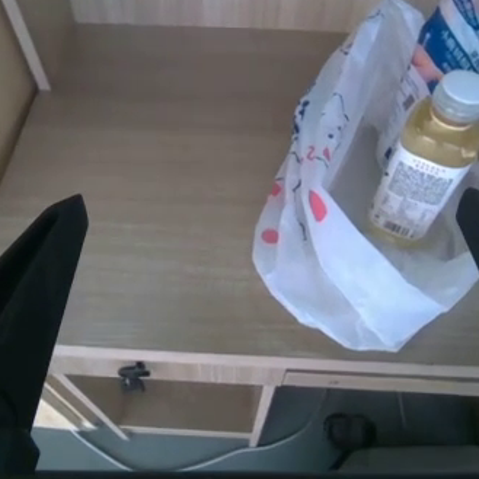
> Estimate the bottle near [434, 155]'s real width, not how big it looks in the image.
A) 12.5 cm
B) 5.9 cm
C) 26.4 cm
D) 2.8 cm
B
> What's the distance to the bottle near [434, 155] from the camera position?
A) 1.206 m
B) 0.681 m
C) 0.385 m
C
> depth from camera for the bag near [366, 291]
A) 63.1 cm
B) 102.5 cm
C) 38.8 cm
C
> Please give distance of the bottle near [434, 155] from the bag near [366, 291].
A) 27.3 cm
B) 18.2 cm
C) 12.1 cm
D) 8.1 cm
C
